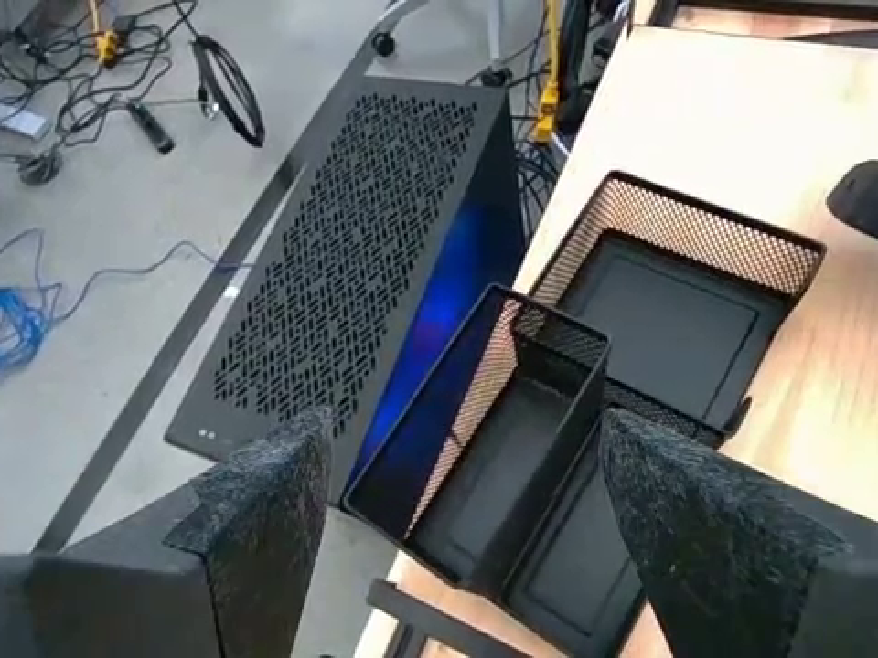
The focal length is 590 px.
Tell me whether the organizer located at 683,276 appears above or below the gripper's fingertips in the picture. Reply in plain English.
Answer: The organizer located at 683,276 appears above the gripper's fingertips in the picture.
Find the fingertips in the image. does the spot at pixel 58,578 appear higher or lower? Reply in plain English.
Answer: In the image, the spot at pixel 58,578 appears lower than the fingertips.
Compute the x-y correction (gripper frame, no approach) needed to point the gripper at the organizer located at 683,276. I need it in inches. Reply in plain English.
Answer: Shift 5.2 inches to the right and 0.9 inches down.
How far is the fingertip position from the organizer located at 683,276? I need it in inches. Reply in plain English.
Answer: roughly 10.0 inches
